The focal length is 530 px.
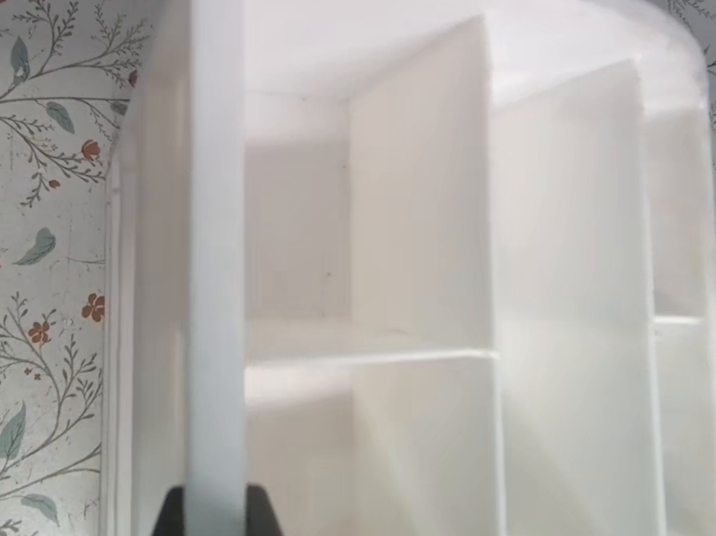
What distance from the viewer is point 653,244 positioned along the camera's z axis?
195mm

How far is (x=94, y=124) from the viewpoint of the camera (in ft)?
0.98

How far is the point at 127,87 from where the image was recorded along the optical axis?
30.8cm

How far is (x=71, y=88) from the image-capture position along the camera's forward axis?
290mm

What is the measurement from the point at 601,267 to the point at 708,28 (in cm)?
49.1

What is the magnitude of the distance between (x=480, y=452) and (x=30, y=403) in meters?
0.26

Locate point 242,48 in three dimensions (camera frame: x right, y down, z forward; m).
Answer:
(-0.021, -0.037, 0.091)

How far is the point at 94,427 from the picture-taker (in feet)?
0.99

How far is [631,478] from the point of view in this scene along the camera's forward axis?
0.18 m

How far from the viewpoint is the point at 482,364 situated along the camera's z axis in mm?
147

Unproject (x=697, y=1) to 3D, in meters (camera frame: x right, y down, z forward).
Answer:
(0.294, -0.230, 0.557)

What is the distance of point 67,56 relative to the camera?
0.29 metres

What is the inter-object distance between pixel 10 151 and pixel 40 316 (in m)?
0.10

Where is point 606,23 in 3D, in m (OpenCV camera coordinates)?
(0.062, -0.061, 0.154)

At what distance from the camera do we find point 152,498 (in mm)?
136
